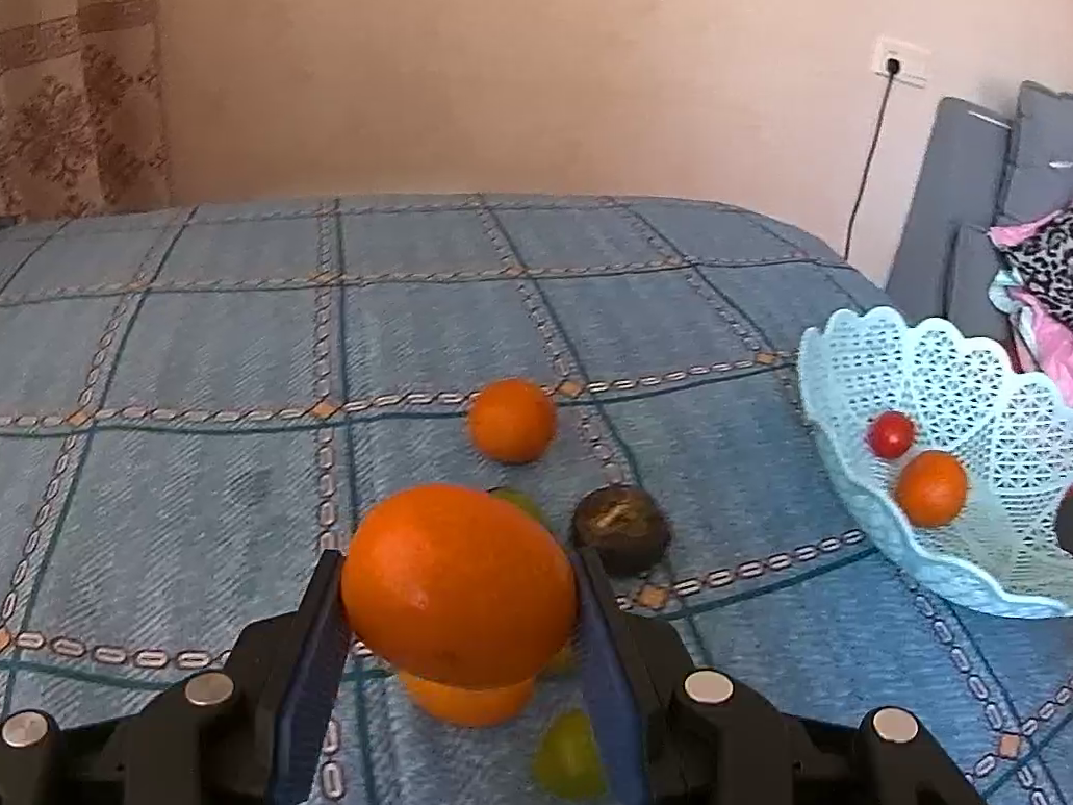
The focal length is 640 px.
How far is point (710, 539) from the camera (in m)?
0.257
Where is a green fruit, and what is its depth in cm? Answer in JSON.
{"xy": [566, 760], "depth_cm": 16.4}
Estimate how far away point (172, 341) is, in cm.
33.5
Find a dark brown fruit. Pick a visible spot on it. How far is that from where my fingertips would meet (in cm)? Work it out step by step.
Where the fingertips would meet: at (457, 570), depth ≈ 13.1 cm
Dark brown fruit: at (618, 521), depth ≈ 23.7 cm
Ahead = object depth - fingertip depth = 23.7 - 13.1 = 10.6 cm
Right of the fingertips ≈ 6.1 cm
Down from the fingertips ≈ 1.0 cm
Straight-line distance = √(ahead² + right² + down²) = √(10.6² + 6.1² + 1.0²) = 12.3 cm
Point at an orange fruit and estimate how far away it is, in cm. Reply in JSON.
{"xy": [456, 586], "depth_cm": 9.8}
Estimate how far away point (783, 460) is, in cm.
29.3
